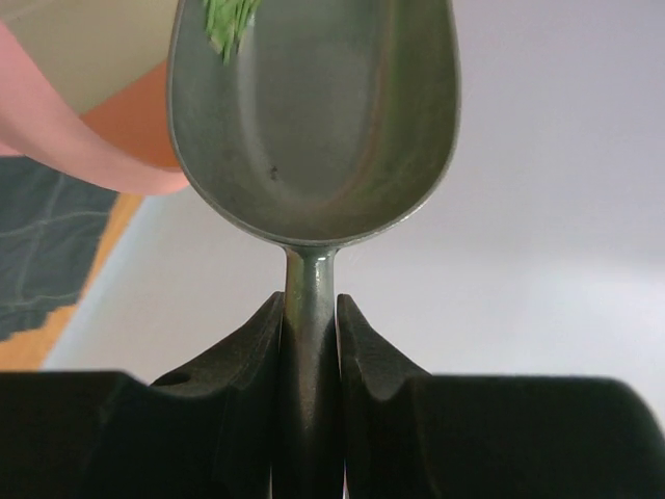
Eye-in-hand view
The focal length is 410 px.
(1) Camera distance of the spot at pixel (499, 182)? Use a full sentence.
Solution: Seen from the camera, the spot at pixel (499, 182) lies at a depth of 0.44 m.
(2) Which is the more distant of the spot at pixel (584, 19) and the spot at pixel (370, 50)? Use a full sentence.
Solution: Of the two, the spot at pixel (584, 19) and the spot at pixel (370, 50), the farther is the spot at pixel (584, 19).
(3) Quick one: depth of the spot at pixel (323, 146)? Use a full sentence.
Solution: The z-distance from the camera to the spot at pixel (323, 146) is 0.14 m.
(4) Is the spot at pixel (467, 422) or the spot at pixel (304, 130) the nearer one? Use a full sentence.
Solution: Between the spot at pixel (467, 422) and the spot at pixel (304, 130), the lens is nearest to the spot at pixel (467, 422).
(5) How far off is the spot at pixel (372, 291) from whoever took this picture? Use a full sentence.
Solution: From the look of it, the spot at pixel (372, 291) is 0.47 m from the camera.
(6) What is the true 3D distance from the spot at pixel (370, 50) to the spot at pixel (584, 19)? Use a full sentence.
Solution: The actual distance between the spot at pixel (370, 50) and the spot at pixel (584, 19) is close to 0.40 m.
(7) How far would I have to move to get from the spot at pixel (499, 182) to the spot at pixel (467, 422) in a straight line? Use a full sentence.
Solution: Measured in 3D, the distance from the spot at pixel (499, 182) to the spot at pixel (467, 422) is 0.45 m.
